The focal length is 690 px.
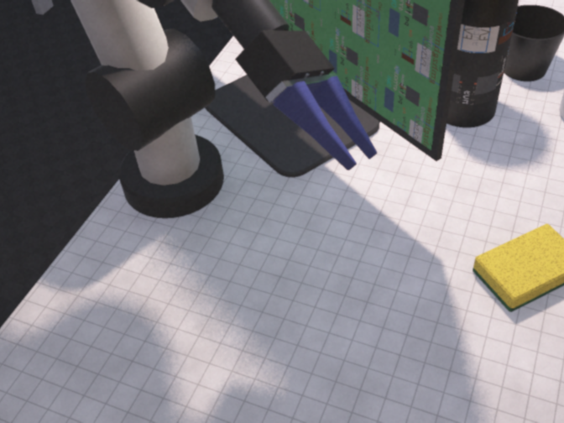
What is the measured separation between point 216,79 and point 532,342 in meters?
0.59

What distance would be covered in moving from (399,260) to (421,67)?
0.22 metres

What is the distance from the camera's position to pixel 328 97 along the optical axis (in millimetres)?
601

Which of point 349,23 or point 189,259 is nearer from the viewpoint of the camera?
point 349,23

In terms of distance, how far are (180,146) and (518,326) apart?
425mm

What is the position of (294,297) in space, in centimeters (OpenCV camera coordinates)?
(1.3, 9.5, 76.0)

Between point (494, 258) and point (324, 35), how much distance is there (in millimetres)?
317

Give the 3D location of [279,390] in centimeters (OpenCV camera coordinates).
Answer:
(-0.3, 17.7, 68.4)

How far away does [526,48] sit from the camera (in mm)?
945

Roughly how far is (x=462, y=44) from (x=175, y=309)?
1.537ft

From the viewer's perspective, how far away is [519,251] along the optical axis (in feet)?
2.47

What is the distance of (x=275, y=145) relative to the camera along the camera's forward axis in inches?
36.15

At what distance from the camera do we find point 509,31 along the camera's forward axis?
840 millimetres

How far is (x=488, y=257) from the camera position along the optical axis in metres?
0.75

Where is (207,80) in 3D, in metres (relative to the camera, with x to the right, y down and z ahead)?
(-0.083, -0.146, 0.776)

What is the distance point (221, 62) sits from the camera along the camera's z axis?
107.3 centimetres

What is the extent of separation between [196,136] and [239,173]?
0.242ft

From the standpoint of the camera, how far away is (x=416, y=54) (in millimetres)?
681

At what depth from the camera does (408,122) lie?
747 millimetres
